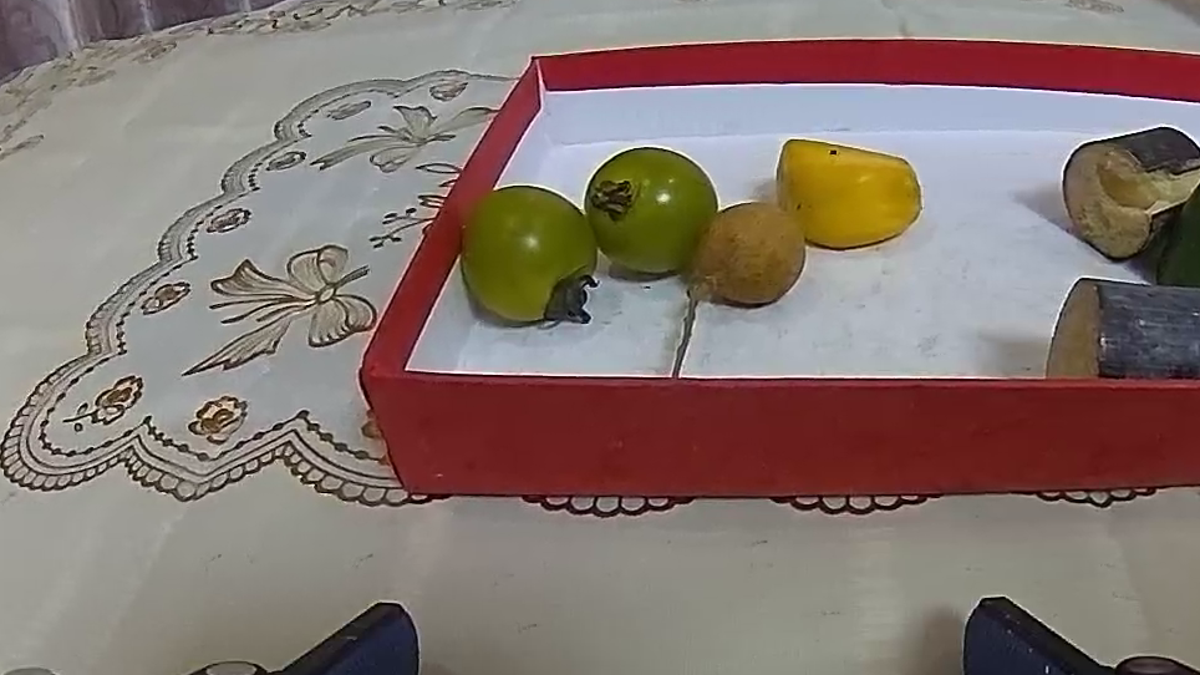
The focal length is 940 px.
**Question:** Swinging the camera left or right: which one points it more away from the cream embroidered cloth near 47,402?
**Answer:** Right

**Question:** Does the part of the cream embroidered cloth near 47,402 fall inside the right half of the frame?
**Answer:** No

